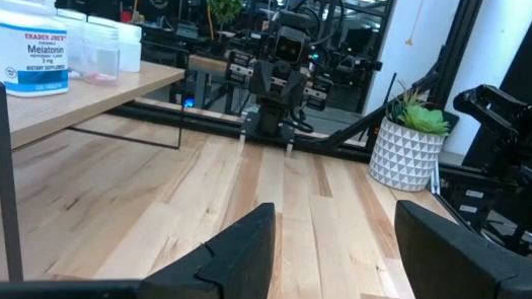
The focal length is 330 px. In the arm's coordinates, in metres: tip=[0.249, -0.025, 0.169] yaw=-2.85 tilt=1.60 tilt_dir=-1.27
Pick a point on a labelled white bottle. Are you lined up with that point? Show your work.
Labelled white bottle: pixel (26, 49)
Where the gripper would land if lowered straight down: below the image
Offset right in the image ≈ -0.238 m
Offset up in the image ≈ 0.173 m
Image right, in the arm's axes = (cos(yaw), sin(yaw)) = (cos(-2.85), sin(-2.85)) = (-0.958, -0.287)
Image up, in the arm's axes = (-sin(yaw), cos(yaw)) = (0.287, -0.958)
Move = offset right × image right + offset up × image up = -0.238 × (-0.958, -0.287) + 0.173 × (0.287, -0.958) = (0.278, -0.097) m
Goal = tip + move = (0.249, -0.025) + (0.278, -0.097) = (0.527, -0.122) m
Length of the move = √(0.278² + (-0.097)²) = 0.294 m
Lined up (within 0.02 m)? 0.294 ≥ 0.02, so no
